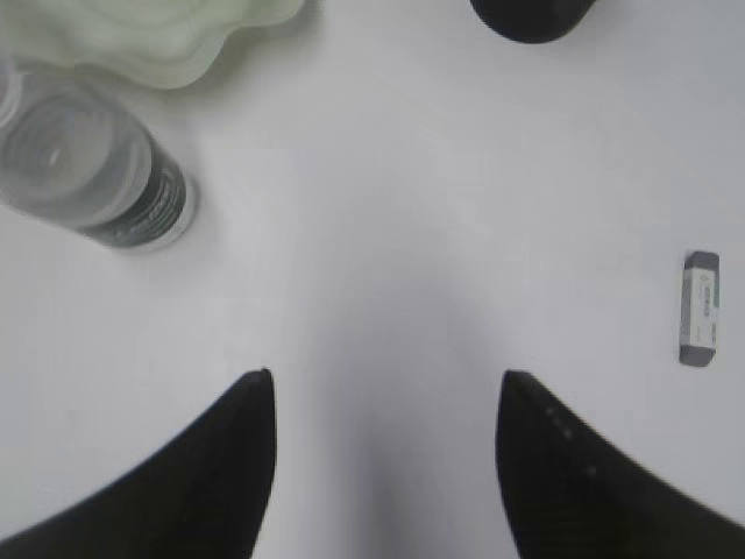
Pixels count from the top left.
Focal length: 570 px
(1) Of the two, the bottle at (x=84, y=168) and the eraser, which one is farther back?
Solution: The eraser.
(2) What's the end-to-end length of the eraser?
Solution: 6.4 cm.
